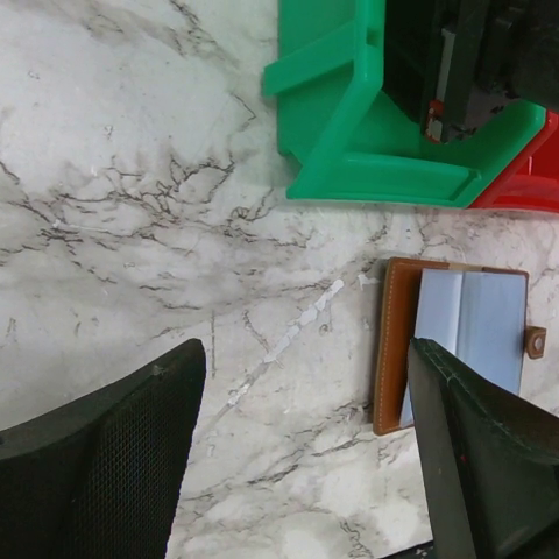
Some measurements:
Q1. How much farther forward along the tool axis is the red plastic bin at [540, 185] than the fingertips, in cm?
A1. approximately 16.6 cm

Q2. For this frame, decide whether the end effector is aligned with the green plastic bin at [365, 156] to within 1.2 cm. (Y/N)
A2. N

Q3. What lateral offset separates the red plastic bin at [540, 185] from the gripper's fingertips, in cm?
A3. right by 14.0 cm

Q4. Does the TCP fall short of the green plastic bin at [365, 156] after 19 cm along its heading? (Y/N)
A4. N

